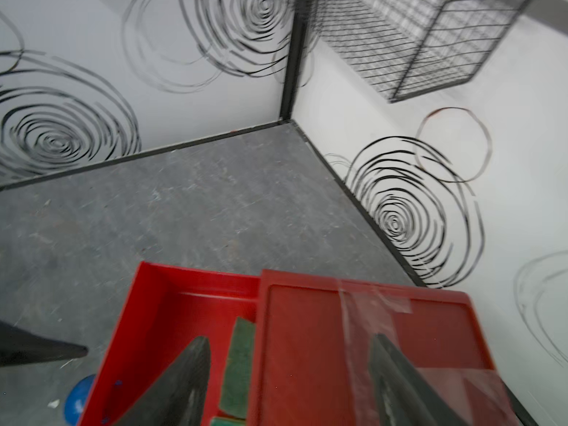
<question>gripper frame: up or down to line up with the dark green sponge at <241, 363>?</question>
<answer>down</answer>
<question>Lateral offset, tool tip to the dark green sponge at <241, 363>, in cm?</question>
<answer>left: 4.4</answer>
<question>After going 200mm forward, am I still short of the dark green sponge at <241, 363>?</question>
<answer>no</answer>
